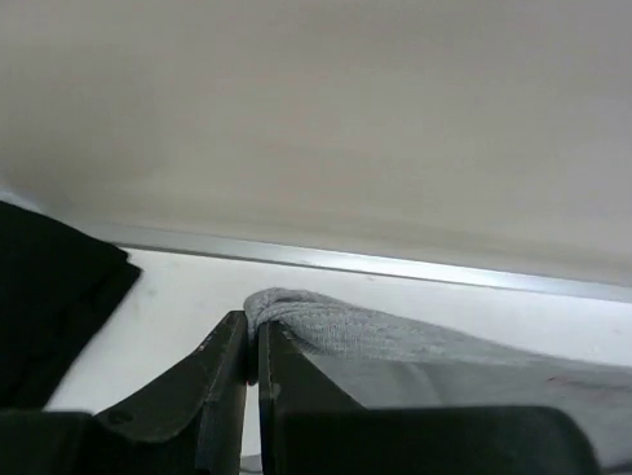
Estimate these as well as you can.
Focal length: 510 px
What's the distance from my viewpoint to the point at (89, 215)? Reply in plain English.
That's 0.500 metres.
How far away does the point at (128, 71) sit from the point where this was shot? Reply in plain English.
Somewhere near 0.358 metres.
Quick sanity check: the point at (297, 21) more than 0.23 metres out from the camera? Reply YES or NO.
YES
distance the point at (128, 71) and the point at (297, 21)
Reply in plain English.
That's roughly 0.128 metres.
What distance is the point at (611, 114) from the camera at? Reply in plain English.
0.384 metres, roughly.
